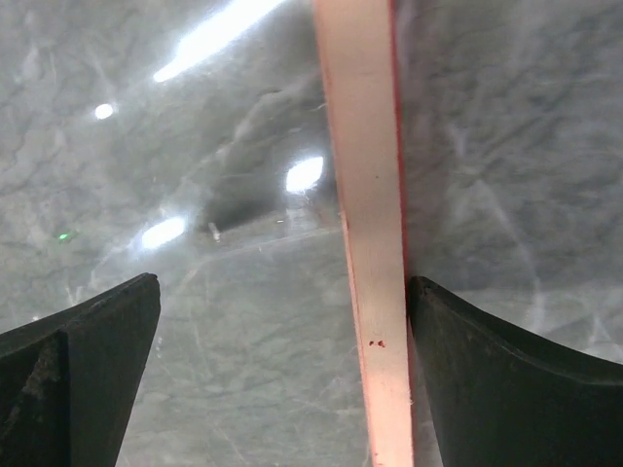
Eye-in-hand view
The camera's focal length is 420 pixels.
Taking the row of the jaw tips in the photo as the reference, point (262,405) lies below it.
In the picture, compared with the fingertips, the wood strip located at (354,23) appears higher.
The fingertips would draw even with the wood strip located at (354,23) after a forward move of 3 cm.
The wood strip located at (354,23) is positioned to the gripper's right.
